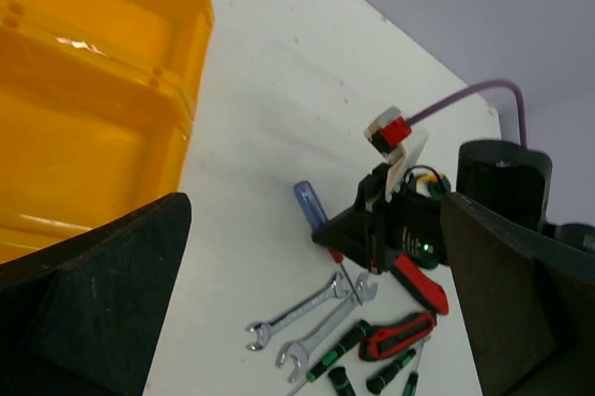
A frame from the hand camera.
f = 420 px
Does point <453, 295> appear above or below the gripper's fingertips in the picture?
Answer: below
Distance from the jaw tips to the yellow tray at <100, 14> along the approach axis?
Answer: about 9.4 in
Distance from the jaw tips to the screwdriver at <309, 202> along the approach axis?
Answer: about 6.7 in
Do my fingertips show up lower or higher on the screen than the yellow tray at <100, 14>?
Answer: lower
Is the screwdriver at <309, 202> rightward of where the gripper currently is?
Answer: nope
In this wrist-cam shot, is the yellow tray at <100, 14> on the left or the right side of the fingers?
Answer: left
